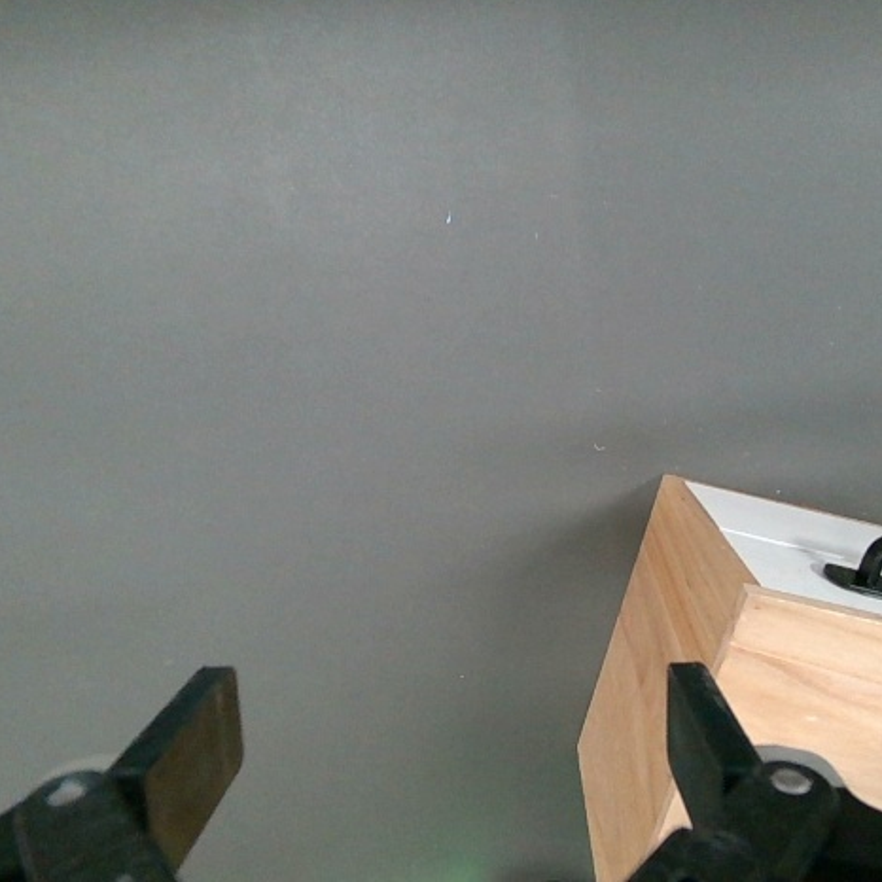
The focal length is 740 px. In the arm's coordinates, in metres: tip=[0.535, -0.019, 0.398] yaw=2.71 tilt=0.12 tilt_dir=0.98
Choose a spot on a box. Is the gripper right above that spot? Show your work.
Box: pixel (642, 684)
Going straight down, the gripper lands at: (498, 405)
Gap right in the picture: about 0.095 m
Gap up in the picture: about -0.173 m
Picture right, in the arm's axes = (cos(yaw), sin(yaw)) = (cos(2.71), sin(2.71)) = (-0.908, 0.418)
Picture up, in the arm's axes = (-sin(yaw), cos(yaw)) = (-0.418, -0.908)
Move = gap right * picture right + gap up * picture up = 0.095 * (-0.908, 0.418) + (-0.173) * (-0.418, -0.908) = (-0.014, 0.197) m
Target = tip + move = (0.535, -0.019) + (-0.014, 0.197) = (0.521, 0.178) m
Distance to move = sqrt((-0.014)^2 + 0.197^2) = 0.197 m
Lined up (within 0.02 m)? 0.197 >= 0.02, so no
